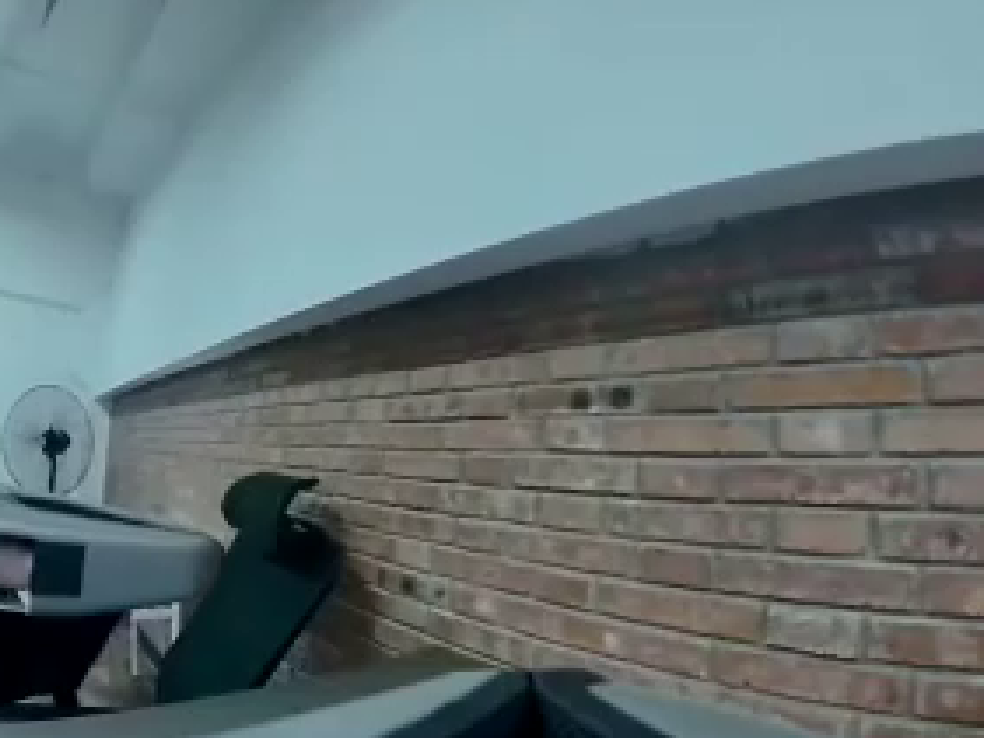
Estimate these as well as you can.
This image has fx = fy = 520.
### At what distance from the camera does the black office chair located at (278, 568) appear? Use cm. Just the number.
108.0

